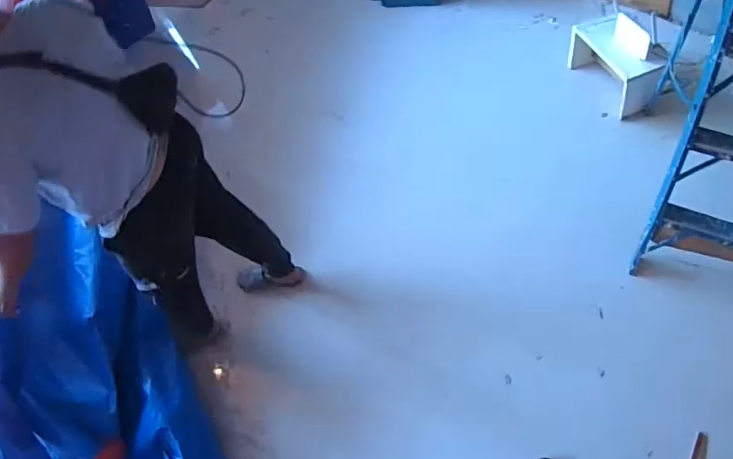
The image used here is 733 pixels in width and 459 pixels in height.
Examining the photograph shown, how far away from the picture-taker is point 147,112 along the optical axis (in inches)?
40.22

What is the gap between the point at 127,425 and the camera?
59.72 inches

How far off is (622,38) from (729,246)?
0.93 metres

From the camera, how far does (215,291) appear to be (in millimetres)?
1966

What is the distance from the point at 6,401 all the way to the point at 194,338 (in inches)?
31.75

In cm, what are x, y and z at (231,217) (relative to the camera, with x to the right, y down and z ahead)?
(-41.9, -4.3, 158.4)

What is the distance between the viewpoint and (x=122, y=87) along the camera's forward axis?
912 millimetres

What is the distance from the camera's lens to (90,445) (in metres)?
1.43

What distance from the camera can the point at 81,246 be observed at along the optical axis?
1.66 meters

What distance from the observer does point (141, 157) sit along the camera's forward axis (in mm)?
1055

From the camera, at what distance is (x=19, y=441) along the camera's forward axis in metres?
1.42

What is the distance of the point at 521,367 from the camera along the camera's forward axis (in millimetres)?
1640

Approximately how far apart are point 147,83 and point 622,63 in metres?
1.65

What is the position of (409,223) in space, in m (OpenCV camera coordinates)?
(0.165, -0.024, 1.989)

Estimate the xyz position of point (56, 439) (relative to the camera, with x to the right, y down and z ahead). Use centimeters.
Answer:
(-107.5, 66.5, 142.9)

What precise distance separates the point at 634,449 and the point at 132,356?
5.528 feet
